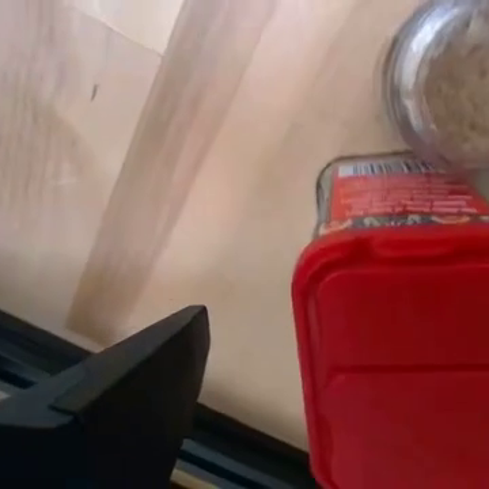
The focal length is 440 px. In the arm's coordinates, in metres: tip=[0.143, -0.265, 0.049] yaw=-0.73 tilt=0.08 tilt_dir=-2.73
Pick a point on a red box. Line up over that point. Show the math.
Red box: pixel (425, 355)
Going straight down, the gripper lands at: (348, 325)
Gap right in the picture ≈ 0.011 m
Gap up in the picture ≈ 0.013 m (as if seen from straight overhead; perspective puts the point's pixel below the landing spot)
Picture right, in the arm's axes = (cos(yaw), sin(yaw)) = (cos(-0.73), sin(-0.73)) = (0.745, -0.667)
Picture up, in the arm's axes = (-sin(yaw), cos(yaw)) = (0.667, 0.745)
Move = gap right · picture right + gap up · picture up = 0.011 · (0.745, -0.667) + 0.013 · (0.667, 0.745) = (0.017, 0.002) m
Target = tip + move = (0.143, -0.265) + (0.017, 0.002) = (0.160, -0.263) m
Length of the move = √(0.017² + 0.002²) = 0.017 m
Already lined up (within 0.02 m)? 0.017 < 0.02, so yes
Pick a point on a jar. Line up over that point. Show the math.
Jar: pixel (484, 79)
Going straight down, the gripper lands at: (348, 325)
Gap right in the picture ≈ 0.024 m
Gap up in the picture ≈ 0.057 m
Picture right, in the arm's axes = (cos(yaw), sin(yaw)) = (cos(-0.73), sin(-0.73)) = (0.745, -0.667)
Picture up, in the arm's axes = (-sin(yaw), cos(yaw)) = (0.667, 0.745)
Move = gap right · picture right + gap up · picture up = 0.024 · (0.745, -0.667) + 0.057 · (0.667, 0.745) = (0.056, 0.026) m
Target = tip + move = (0.143, -0.265) + (0.056, 0.026) = (0.199, -0.239) m
Length of the move = √(0.056² + 0.026²) = 0.062 m
Already lined up (within 0.02 m)? 0.062 ≥ 0.02, so no
